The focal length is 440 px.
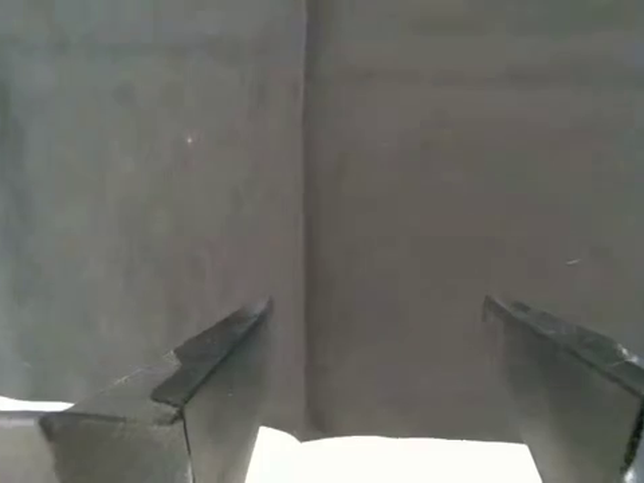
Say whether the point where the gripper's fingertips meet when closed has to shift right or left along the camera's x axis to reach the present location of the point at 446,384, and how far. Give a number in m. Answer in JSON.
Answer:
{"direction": "right", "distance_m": 0.026}

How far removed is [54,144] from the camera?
0.143 metres

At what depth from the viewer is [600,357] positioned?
68 millimetres

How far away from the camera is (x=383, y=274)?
5.34 inches

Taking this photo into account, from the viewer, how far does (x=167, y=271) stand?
0.470 ft

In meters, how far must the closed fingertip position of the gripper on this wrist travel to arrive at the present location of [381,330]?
0.030

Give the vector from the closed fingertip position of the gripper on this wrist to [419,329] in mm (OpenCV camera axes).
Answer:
(17, 8, 27)

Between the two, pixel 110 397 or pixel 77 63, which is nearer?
pixel 110 397

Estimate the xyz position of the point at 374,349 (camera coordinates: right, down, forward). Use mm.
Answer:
(17, 35, 139)

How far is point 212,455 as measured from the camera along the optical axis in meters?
0.071

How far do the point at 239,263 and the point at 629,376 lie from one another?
107mm

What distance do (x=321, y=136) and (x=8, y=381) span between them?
13.8cm

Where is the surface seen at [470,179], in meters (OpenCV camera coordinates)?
(0.045, -0.019, 0.130)

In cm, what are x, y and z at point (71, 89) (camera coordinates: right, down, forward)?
(-7.9, -4.8, 14.0)

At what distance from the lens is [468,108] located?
0.419ft

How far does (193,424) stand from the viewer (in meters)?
0.064

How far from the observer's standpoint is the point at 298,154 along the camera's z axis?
0.442 ft

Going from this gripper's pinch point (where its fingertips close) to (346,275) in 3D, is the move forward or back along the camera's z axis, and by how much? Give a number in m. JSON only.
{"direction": "forward", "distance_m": 0.028}

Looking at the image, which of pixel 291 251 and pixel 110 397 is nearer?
pixel 110 397

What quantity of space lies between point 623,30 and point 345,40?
0.080 metres

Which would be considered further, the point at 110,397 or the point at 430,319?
the point at 430,319

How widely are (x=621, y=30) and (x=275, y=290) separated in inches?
5.03

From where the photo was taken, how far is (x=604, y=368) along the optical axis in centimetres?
6.5

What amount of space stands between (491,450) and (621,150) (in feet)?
0.331

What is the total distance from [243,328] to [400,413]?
8.0cm
